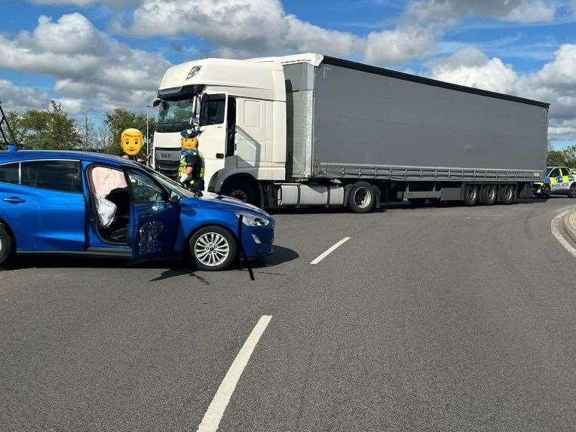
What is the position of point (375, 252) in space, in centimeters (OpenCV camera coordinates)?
(149, 62, 1171)

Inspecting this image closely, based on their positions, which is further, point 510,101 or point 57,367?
point 510,101

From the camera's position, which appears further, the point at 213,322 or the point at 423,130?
the point at 423,130

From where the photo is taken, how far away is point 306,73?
58.8 ft

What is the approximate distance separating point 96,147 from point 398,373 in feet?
118

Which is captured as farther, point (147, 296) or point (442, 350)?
point (147, 296)

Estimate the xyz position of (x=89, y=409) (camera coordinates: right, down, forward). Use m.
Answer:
(-1.22, 1.19, 4.30)

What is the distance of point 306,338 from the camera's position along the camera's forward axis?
6.01m

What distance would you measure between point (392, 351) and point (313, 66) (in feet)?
43.2

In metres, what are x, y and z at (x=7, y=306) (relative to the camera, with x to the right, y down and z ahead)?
(-2.85, 0.93, 7.20)

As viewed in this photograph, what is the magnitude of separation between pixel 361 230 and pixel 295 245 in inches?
135

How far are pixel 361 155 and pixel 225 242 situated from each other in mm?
10988

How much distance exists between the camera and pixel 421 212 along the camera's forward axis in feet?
72.6

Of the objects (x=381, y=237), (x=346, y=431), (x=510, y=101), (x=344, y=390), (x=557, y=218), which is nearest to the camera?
(x=346, y=431)

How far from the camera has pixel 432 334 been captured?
619 centimetres

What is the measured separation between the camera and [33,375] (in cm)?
496

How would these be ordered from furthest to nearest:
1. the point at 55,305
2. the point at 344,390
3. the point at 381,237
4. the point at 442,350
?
the point at 381,237 → the point at 55,305 → the point at 442,350 → the point at 344,390

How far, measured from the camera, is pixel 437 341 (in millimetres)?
5949

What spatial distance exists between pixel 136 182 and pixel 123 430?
560cm

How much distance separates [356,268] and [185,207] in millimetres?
2604

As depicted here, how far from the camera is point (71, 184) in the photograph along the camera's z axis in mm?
9060

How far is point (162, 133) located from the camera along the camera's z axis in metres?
16.9

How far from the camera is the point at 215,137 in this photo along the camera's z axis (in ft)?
53.6
